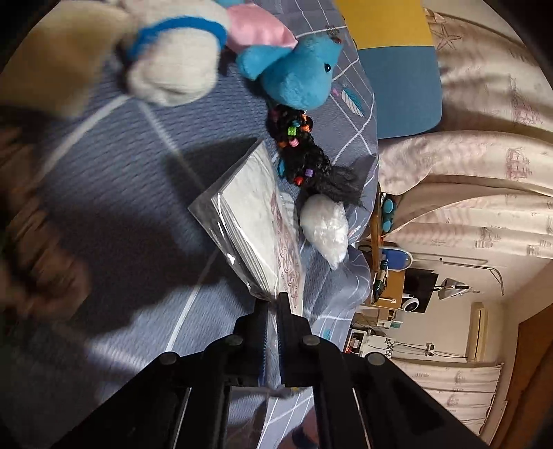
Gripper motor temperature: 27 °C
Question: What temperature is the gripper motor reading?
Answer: 27 °C

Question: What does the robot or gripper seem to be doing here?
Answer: The gripper seems to be picking up or putting down a white plastic-wrapped packet on a bed.

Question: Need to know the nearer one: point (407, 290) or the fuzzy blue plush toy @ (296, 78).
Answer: fuzzy blue plush toy @ (296, 78)

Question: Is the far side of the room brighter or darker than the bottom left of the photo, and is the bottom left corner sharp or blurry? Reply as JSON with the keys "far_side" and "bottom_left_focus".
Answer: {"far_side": "brighter", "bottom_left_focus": "blurry"}

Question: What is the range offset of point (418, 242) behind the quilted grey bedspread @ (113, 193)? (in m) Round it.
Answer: 1.2

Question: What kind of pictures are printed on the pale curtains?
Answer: The curtains have a nautical print that includes sailing ships and a starfish.

